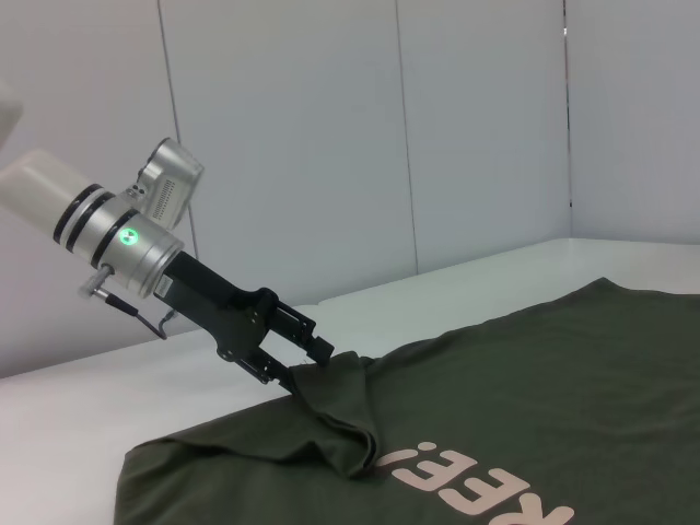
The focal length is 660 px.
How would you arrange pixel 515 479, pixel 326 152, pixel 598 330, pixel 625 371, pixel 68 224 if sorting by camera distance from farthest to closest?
pixel 326 152 > pixel 598 330 > pixel 625 371 > pixel 68 224 > pixel 515 479

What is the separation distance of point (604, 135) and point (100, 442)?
1.01m

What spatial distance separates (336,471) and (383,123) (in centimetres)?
70.3

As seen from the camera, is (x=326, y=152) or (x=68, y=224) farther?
(x=326, y=152)

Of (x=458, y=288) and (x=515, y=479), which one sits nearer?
(x=515, y=479)

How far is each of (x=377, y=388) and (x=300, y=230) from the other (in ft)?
1.43

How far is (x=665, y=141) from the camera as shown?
3.661 feet

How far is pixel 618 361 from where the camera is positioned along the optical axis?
1.978ft

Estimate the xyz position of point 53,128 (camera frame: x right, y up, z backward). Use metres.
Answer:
(-0.356, 0.161, -0.786)

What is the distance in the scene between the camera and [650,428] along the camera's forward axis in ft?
1.52

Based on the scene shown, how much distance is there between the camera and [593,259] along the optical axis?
1.07 metres

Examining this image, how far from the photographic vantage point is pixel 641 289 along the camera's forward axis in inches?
33.30

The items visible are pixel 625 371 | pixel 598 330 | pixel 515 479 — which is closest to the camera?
pixel 515 479

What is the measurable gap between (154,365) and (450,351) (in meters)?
0.33

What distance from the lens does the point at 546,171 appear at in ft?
4.12

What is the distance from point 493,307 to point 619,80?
57.2cm

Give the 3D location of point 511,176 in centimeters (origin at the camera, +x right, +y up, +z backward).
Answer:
(28.3, 16.1, -121.1)

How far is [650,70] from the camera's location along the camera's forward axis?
3.663 ft

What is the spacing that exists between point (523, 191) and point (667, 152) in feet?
0.80

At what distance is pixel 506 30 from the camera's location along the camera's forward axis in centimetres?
116.6

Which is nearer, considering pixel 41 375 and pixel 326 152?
pixel 41 375

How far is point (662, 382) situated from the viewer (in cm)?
54.3

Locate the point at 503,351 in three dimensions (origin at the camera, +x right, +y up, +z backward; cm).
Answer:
(14.6, -8.6, -66.0)
